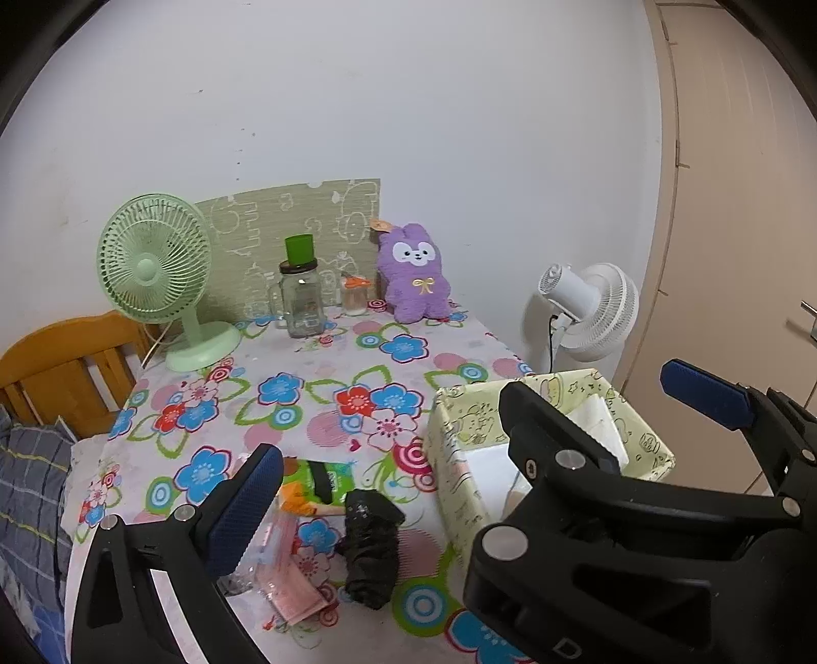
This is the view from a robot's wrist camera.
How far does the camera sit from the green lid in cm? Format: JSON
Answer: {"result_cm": 49.0}
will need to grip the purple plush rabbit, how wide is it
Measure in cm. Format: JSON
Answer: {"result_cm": 11.5}
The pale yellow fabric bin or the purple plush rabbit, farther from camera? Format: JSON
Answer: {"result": "purple plush rabbit"}
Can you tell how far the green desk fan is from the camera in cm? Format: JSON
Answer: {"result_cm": 32.3}
